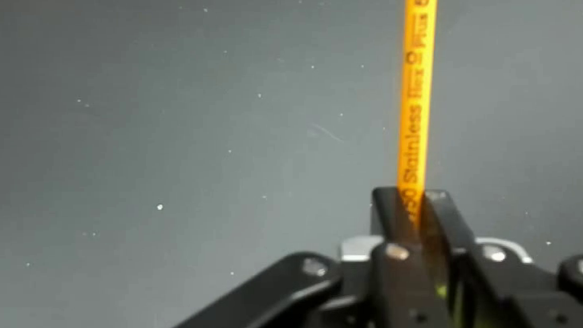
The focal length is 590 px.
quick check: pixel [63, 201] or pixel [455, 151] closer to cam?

pixel [63, 201]

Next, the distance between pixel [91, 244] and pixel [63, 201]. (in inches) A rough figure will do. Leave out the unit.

1

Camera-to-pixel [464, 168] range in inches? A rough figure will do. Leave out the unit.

16

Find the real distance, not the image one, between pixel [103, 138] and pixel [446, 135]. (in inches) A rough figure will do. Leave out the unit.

9

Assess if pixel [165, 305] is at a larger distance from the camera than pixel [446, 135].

no

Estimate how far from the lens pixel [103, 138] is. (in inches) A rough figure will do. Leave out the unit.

13

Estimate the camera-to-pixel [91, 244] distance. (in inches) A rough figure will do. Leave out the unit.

12

